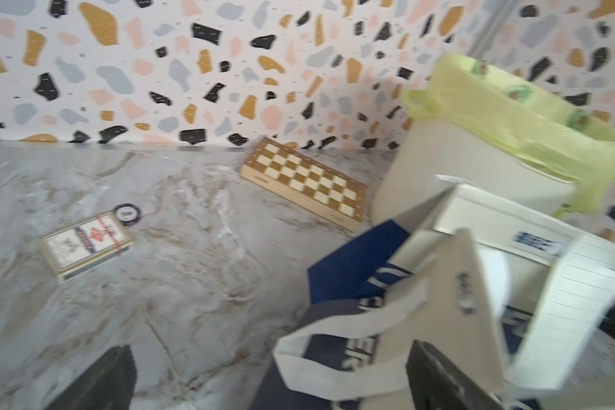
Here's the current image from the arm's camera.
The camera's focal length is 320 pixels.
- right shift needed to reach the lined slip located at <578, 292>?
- yes
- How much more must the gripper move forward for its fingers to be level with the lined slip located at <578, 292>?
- 121 millimeters
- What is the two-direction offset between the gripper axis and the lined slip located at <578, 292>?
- right by 240 millimeters, down by 96 millimeters
